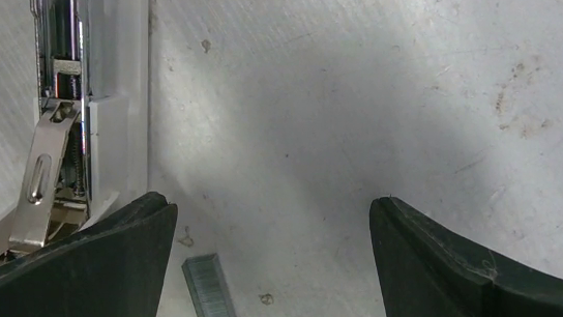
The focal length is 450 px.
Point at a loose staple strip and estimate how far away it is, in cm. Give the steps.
Pixel: (211, 295)
Opposite edges: (193, 303), (229, 292)
Apparent size = √((229 - 193)² + (303 - 292)²) = 38 px
True size ≈ 1.5 cm
Distance = focal length × true size / apparent size = 450 × 1.5 / 38 = 17.8 cm
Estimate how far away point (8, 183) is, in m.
0.174
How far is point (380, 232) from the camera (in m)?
0.137
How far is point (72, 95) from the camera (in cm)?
13.2
